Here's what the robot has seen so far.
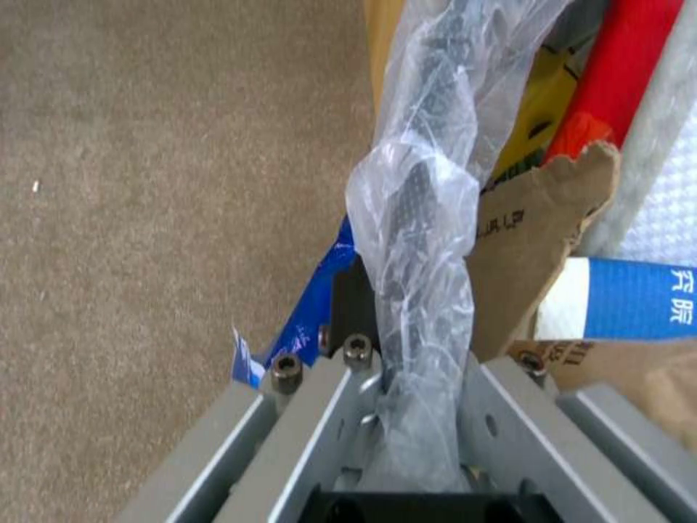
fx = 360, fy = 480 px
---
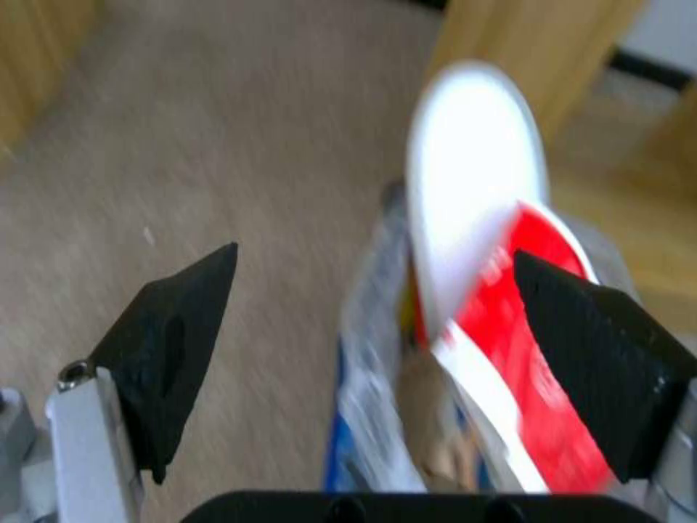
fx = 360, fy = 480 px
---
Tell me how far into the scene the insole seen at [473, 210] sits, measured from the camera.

10.6 inches

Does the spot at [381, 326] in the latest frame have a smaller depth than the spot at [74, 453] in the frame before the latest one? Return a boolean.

true

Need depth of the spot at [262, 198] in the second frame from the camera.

24.0 inches

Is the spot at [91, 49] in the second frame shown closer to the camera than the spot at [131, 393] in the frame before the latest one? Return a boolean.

false

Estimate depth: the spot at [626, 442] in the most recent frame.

3.0 inches

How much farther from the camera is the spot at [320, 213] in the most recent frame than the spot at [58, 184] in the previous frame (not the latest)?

6.5 inches

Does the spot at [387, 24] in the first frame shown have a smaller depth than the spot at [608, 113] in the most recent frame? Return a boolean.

true

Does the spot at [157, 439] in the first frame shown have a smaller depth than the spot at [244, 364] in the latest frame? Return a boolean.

true

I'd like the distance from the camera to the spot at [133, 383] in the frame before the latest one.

15.5 inches

